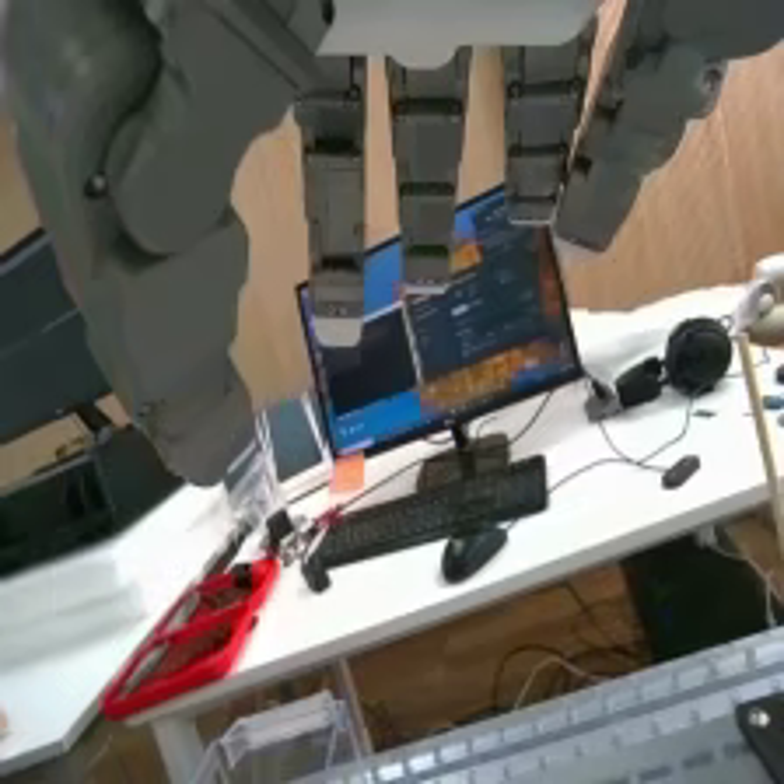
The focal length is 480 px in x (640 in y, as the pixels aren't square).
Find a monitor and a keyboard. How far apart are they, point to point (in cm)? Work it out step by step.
Monitor: at (502, 334), depth ~ 97.0 cm
Keyboard: at (516, 491), depth ~ 80.6 cm
Difference across the image ~ 21.4 cm
Depth difference = 97.0 - 80.6 = 16.4 cm
Total distance = sqrt(difference across the image**2 + depth difference**2) = sqrt(21.4**2 + 16.4**2) = 27.0 cm
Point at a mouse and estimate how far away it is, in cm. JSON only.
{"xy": [463, 558], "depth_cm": 67.1}
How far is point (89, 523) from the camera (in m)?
1.001
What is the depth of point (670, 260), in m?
2.338
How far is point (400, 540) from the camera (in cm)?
83.1
